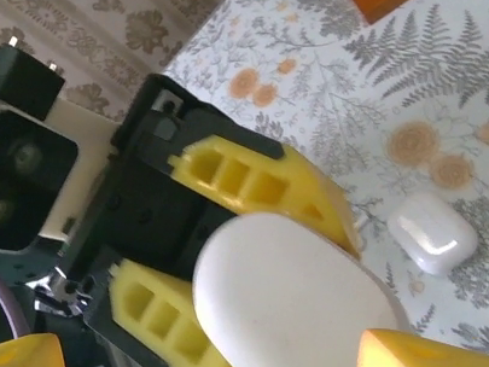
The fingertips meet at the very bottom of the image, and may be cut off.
(1) Camera view: the charging case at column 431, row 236 left or right of the gripper?
Solution: right
(2) How far is it, along the gripper's heading, from the fingertips to the charging case, in cm?
Solution: 20.6 cm
